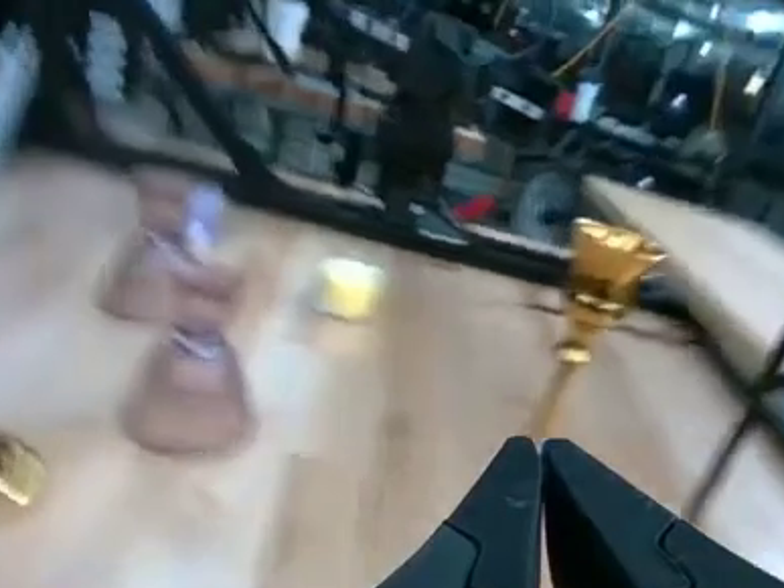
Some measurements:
| the mid-table candlestick at (606, 274) from gripper fingertips | 121 millimetres |
